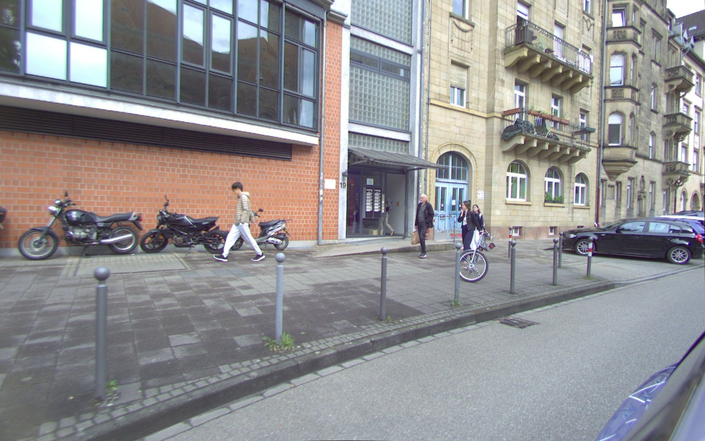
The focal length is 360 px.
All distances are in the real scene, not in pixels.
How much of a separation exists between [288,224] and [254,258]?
9.35 feet

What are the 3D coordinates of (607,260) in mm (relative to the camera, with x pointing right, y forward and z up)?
(8276, 11616, -1354)

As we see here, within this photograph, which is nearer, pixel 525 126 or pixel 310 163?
pixel 310 163

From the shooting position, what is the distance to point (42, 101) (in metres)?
7.28

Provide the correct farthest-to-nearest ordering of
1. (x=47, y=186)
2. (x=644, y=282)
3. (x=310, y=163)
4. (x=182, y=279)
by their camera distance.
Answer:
(x=310, y=163) → (x=644, y=282) → (x=47, y=186) → (x=182, y=279)

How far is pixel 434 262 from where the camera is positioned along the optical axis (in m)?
9.56

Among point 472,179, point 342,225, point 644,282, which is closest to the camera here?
point 644,282

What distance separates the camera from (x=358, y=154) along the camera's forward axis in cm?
1211

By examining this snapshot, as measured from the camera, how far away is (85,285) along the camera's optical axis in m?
5.63

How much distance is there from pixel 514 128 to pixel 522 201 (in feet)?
11.2

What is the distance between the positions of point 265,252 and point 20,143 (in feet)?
18.5

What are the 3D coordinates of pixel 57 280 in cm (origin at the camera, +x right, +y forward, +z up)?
(-468, 588, -100)

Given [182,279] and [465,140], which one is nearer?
[182,279]

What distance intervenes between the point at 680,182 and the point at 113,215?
4023 centimetres

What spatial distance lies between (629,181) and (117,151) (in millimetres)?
29917

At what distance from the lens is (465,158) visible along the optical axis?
16.0 meters

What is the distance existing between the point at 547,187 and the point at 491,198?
195 inches

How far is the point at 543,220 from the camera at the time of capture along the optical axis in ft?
60.4

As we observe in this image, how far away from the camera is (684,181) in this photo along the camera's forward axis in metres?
31.4

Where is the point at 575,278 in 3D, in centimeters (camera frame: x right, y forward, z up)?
(508, 814, -134)

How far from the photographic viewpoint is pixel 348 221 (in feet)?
49.0

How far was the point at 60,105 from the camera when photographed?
752cm

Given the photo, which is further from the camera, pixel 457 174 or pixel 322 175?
pixel 457 174
